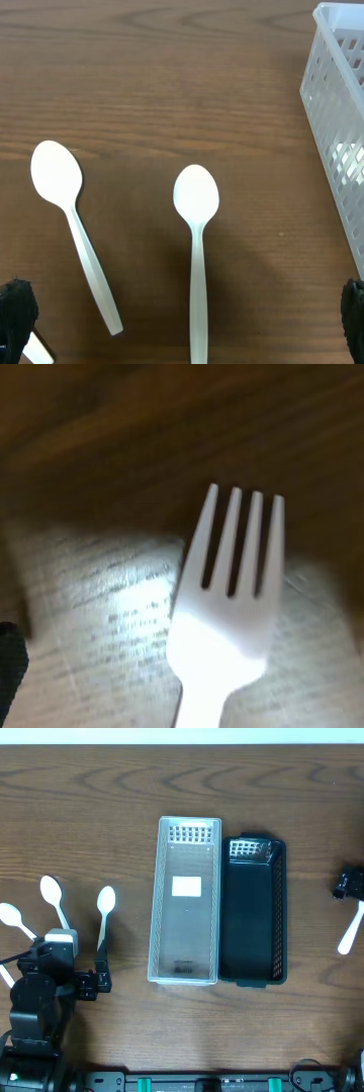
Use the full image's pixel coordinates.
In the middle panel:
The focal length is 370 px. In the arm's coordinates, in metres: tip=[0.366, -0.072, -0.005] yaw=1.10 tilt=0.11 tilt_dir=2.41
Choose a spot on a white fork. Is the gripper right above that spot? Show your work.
White fork: at (223, 624)
Spot straight below the gripper: (193, 638)
Gap right in the image ≈ 0.008 m
Gap up in the image ≈ 0.005 m
Image right, in the arm's axes = (cos(yaw), sin(yaw)) = (cos(1.10), sin(1.10)) = (0.454, 0.891)
Image up, in the arm's axes = (-sin(yaw), cos(yaw)) = (-0.891, 0.454)
Move = gap right × image right + gap up × image up = 0.008 × (0.454, 0.891) + 0.005 × (-0.891, 0.454) = (-0.001, 0.009) m
New position = tip + move = (0.366, -0.072) + (-0.001, 0.009) = (0.365, -0.063) m
Distance to move = √((-0.001)² + 0.009²) = 0.009 m
Lined up (within 0.02 m)? 0.009 < 0.02, so yes
